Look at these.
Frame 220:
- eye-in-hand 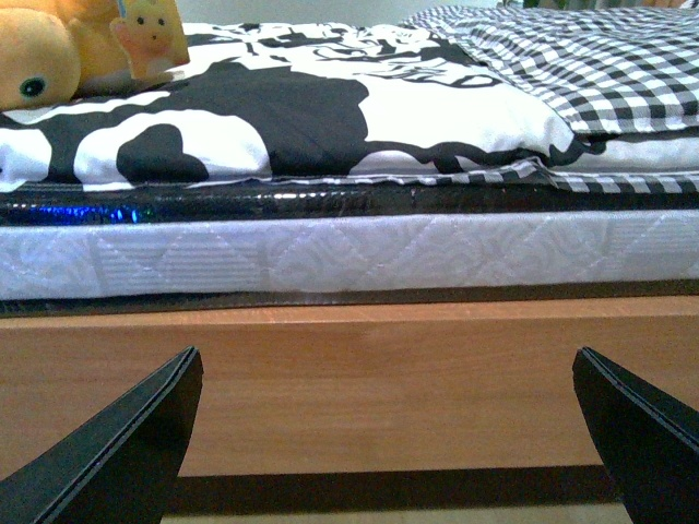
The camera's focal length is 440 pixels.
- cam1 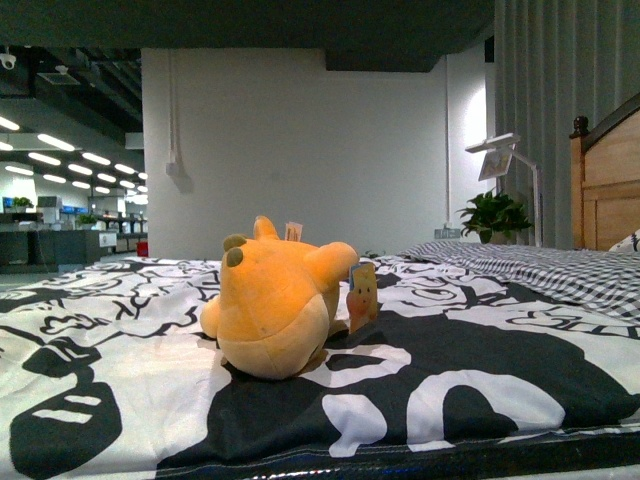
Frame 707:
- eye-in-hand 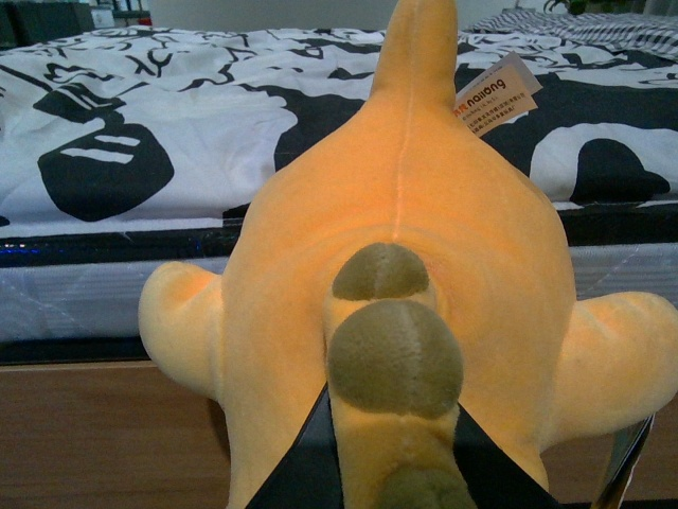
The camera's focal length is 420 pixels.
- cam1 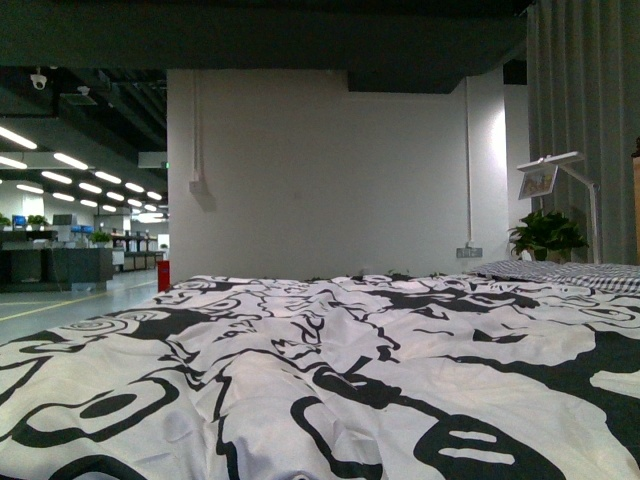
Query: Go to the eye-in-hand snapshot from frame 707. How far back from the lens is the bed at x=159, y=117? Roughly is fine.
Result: Roughly 29 cm.
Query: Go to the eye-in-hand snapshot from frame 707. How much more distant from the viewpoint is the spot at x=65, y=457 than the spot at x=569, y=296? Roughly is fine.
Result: The spot at x=65, y=457 is 15 cm farther back.
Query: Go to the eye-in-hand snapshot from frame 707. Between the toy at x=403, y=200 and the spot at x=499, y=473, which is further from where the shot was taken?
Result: The toy at x=403, y=200, I'd say.
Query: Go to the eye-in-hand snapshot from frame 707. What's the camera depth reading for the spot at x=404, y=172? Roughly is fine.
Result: 13 cm from the camera.
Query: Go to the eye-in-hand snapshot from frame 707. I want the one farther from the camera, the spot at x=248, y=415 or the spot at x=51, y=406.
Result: The spot at x=51, y=406 is deeper.
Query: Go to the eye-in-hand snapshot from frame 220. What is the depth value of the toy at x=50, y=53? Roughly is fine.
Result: I'd estimate 31 cm.
